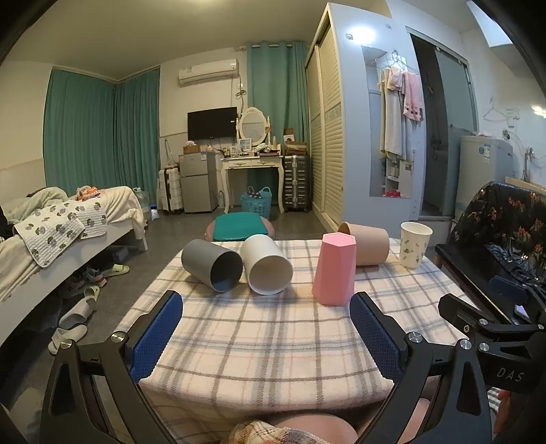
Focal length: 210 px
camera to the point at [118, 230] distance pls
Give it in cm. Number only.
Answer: 129.0
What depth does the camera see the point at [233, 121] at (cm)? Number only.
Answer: 258.1
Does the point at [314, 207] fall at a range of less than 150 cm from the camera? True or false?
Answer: False.
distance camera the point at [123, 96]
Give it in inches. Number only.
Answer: 96.7
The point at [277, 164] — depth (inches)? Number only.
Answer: 94.4
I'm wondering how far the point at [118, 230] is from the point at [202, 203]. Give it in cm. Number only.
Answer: 149.8
